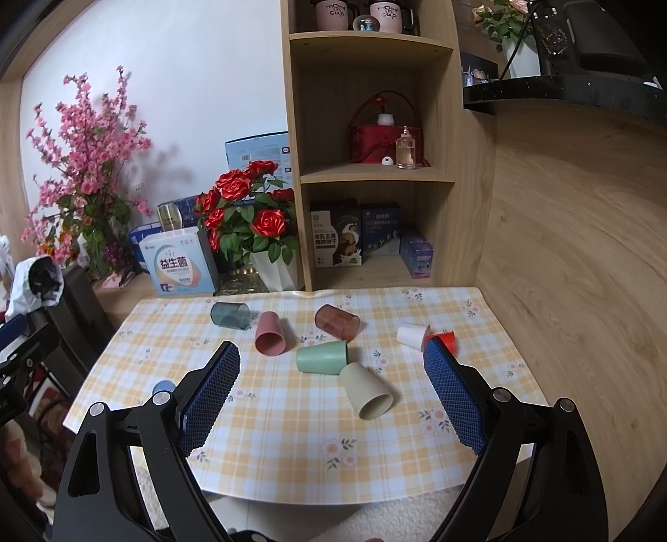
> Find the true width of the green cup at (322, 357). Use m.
0.062 metres.
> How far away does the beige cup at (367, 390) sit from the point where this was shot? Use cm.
39.7 centimetres.
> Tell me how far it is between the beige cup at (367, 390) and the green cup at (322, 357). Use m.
0.118 metres.
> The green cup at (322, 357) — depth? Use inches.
18.9 inches.
